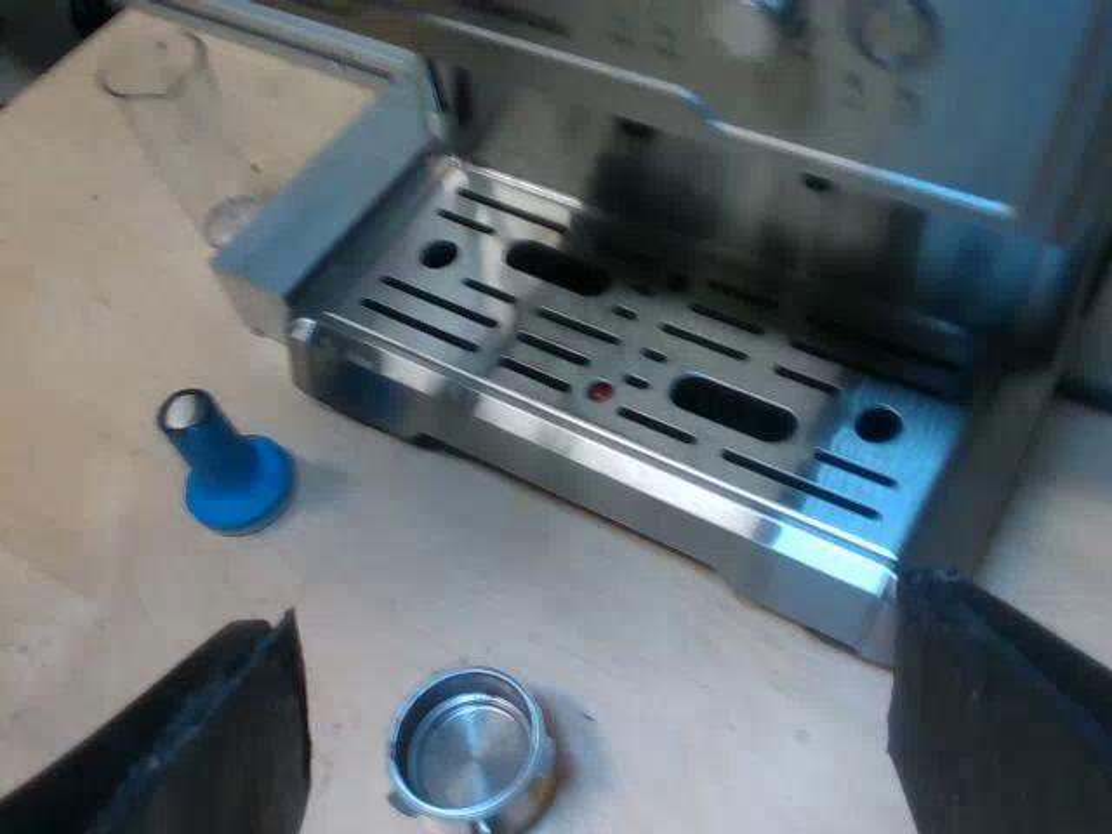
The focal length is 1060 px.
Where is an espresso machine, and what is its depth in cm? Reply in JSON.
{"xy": [732, 270], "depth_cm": 48.6}
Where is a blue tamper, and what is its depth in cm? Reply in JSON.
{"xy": [240, 476], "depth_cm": 48.7}
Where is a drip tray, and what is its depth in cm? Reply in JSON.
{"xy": [647, 374], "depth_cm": 45.9}
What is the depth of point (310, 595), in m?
0.480
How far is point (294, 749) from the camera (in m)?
0.106
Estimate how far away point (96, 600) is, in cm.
49.0
